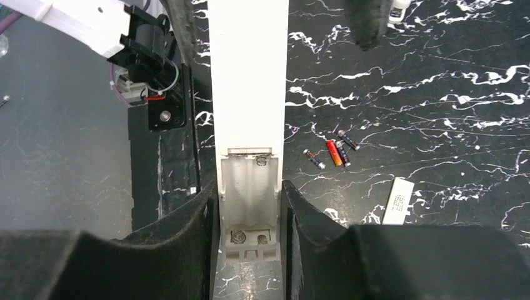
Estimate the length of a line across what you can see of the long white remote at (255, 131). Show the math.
Real size: about 2.8 cm
Edges: (214, 131), (283, 131)
Size in the image = 283 - 214 = 69 px
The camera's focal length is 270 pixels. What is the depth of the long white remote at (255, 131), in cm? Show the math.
Distance = focal length * real size / size in the image = 270 * 2.8 / 69 = 11.0 cm
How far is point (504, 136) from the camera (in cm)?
41.3
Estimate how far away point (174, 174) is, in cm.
47.2
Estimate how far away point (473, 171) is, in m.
0.409
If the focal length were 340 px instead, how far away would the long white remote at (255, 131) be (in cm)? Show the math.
Distance = focal length * real size / size in the image = 340 * 2.8 / 69 = 13.8 cm
